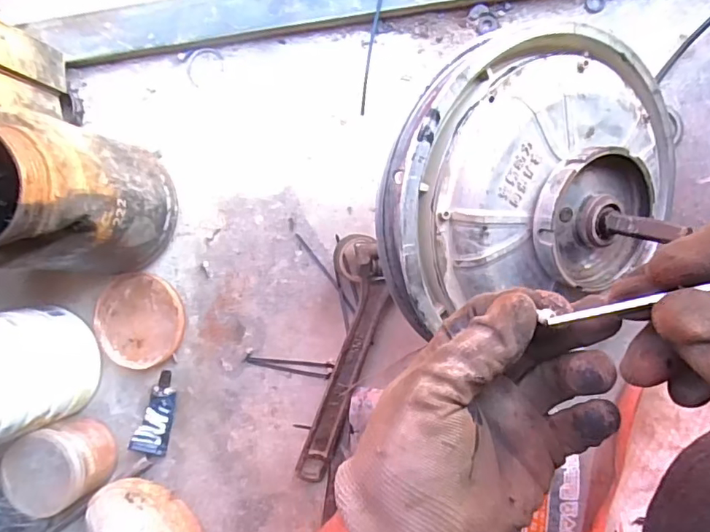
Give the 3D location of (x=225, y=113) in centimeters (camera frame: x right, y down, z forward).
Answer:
(-13.4, -15.9, 54.1)

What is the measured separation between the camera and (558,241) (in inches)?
13.41

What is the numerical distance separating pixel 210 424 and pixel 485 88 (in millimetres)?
440

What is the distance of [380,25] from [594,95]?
0.800ft

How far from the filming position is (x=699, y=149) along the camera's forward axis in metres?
0.45

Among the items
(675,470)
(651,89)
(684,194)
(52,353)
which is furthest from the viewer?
(52,353)

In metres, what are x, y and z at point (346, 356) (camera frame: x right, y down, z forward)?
(-0.008, 0.089, 0.503)

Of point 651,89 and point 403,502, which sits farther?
point 651,89

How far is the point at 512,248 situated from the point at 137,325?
418 mm

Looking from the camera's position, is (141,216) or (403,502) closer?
(403,502)

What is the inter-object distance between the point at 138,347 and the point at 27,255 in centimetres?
15.6

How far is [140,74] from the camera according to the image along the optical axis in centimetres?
55.3

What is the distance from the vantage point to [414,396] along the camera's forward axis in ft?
0.71

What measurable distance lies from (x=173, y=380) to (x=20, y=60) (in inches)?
13.31

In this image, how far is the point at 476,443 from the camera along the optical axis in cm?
22.4

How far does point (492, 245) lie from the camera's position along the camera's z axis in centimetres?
33.0

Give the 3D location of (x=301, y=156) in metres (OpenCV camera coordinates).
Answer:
(-0.054, -0.112, 0.526)

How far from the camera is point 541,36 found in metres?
0.33

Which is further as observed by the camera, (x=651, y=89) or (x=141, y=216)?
(x=141, y=216)

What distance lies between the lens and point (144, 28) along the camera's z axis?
53.7cm

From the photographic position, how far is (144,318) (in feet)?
1.85

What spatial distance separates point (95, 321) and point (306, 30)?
1.244 feet

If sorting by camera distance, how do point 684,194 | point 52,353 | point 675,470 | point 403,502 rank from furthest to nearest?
1. point 52,353
2. point 684,194
3. point 675,470
4. point 403,502
